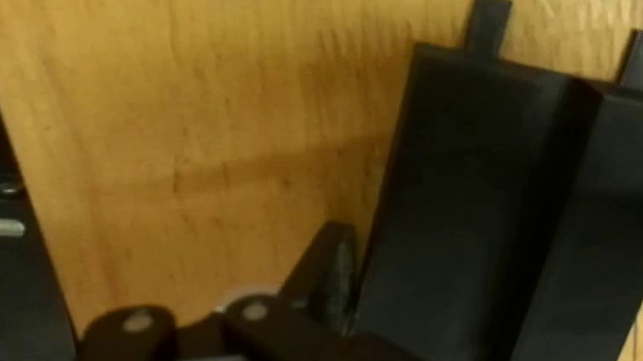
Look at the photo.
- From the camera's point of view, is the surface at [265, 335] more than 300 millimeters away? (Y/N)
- N.
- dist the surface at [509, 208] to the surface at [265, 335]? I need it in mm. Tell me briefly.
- The distance is about 60 millimeters.
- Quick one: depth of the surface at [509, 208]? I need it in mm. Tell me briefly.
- The surface at [509, 208] sits about 135 millimeters away.
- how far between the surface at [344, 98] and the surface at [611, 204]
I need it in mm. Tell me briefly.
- Just about 62 millimeters.
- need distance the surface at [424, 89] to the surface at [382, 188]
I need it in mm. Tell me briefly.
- 24 millimeters
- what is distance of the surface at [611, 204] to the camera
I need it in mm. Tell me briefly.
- The surface at [611, 204] sits about 128 millimeters away.
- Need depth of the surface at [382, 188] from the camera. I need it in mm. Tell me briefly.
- I'd estimate 138 millimeters.
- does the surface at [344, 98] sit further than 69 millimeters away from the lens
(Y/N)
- Y.
